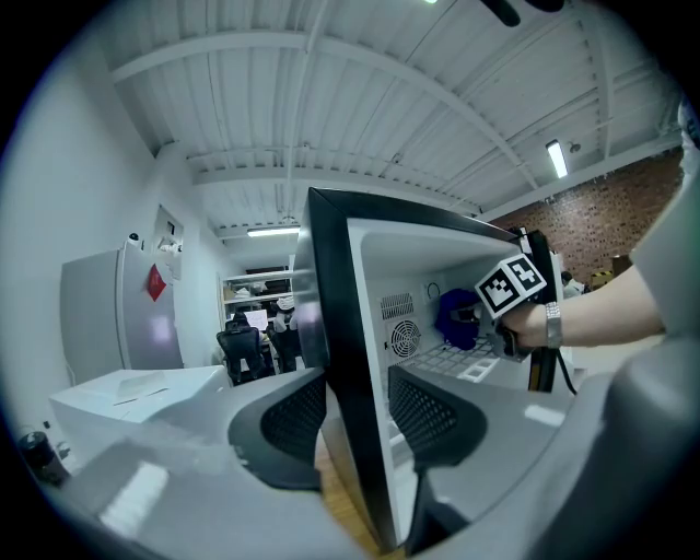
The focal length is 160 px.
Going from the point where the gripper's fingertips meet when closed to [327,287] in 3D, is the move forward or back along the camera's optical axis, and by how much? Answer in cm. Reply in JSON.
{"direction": "back", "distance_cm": 2.2}

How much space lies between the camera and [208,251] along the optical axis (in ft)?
7.289

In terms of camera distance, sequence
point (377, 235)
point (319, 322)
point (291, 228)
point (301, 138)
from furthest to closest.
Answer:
point (291, 228)
point (301, 138)
point (377, 235)
point (319, 322)

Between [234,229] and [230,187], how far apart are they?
4.141 feet

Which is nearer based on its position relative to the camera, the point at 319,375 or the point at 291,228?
the point at 319,375

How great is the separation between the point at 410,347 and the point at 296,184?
8.536 ft

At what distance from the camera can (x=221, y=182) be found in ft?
4.861

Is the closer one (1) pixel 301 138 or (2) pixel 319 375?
(2) pixel 319 375

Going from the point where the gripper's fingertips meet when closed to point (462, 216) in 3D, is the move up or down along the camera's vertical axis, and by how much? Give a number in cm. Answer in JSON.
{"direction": "up", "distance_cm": 12.8}

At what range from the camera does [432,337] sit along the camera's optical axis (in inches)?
15.07

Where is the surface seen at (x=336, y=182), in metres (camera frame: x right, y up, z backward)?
(-0.264, 1.394, -2.015)

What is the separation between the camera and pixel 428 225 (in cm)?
12.8

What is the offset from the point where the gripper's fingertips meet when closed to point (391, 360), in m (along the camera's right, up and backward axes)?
(0.066, -0.105, -0.216)

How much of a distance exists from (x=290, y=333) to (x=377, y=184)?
231.5 centimetres

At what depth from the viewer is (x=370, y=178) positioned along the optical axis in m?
2.194

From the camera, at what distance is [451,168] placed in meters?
2.056

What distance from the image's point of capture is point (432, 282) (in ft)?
1.343

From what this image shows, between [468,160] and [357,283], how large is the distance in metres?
3.046

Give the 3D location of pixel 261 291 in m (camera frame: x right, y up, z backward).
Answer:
(-1.991, -0.138, -3.228)

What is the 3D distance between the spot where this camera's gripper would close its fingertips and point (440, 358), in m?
0.277

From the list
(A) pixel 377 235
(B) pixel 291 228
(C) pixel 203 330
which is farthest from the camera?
(B) pixel 291 228

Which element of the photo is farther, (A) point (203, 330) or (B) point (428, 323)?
(A) point (203, 330)

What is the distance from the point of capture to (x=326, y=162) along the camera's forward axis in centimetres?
182.9

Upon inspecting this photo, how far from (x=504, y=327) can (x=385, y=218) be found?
26.6 cm

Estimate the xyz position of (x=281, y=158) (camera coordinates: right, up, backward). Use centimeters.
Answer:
(-89.4, 153.4, -160.5)

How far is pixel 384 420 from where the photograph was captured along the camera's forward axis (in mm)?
90

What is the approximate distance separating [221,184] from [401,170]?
247.2 centimetres
